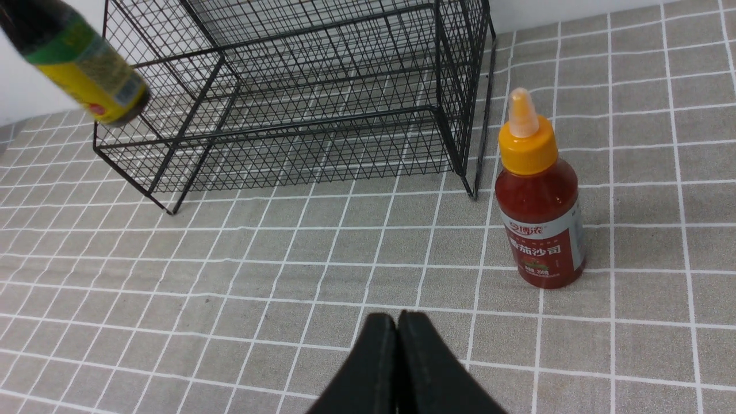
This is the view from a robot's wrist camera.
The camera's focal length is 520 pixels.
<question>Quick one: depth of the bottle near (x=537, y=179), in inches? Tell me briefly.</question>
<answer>From the viewpoint of this photo, the bottle near (x=537, y=179) is 12.4 inches away.</answer>
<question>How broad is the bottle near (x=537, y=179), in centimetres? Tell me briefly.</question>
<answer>The breadth of the bottle near (x=537, y=179) is about 5.0 centimetres.</answer>
